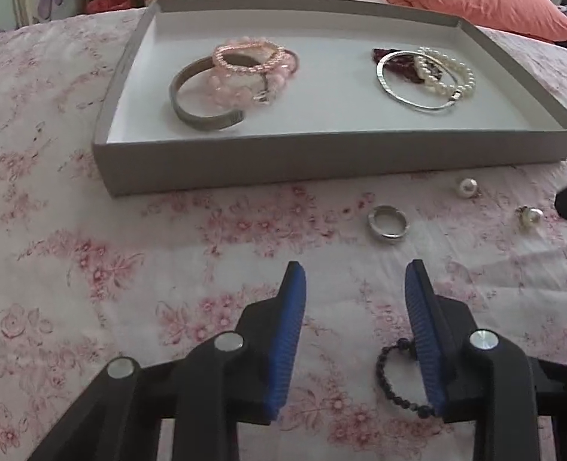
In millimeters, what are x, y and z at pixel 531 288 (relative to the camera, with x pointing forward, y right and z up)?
(161, 128, -35)

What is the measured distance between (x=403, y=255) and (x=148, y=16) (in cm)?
27.0

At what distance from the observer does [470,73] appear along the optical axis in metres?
0.279

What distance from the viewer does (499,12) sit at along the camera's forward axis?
934mm

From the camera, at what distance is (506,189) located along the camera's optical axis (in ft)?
0.673

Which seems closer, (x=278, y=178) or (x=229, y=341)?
(x=229, y=341)

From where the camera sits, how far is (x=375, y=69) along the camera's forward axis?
27.7 cm

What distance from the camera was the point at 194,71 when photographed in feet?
0.765

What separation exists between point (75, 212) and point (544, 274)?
25.6 cm

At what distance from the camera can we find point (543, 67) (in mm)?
350

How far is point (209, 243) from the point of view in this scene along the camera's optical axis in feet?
0.559

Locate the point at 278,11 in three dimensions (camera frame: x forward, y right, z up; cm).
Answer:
(29.9, -1.3, 20.0)

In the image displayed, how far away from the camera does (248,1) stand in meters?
0.288

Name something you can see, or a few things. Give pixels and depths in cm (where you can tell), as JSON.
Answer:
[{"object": "grey tray", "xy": [334, 154], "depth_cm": 18.1}, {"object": "grey cuff", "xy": [189, 117], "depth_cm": 21.1}, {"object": "black bead bracelet", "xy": [397, 382]}, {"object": "silver ring", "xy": [389, 223]}]

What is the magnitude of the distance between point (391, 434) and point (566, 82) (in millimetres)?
459

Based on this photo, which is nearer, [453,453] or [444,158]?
[453,453]

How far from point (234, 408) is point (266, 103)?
0.204m

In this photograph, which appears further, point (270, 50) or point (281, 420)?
point (270, 50)
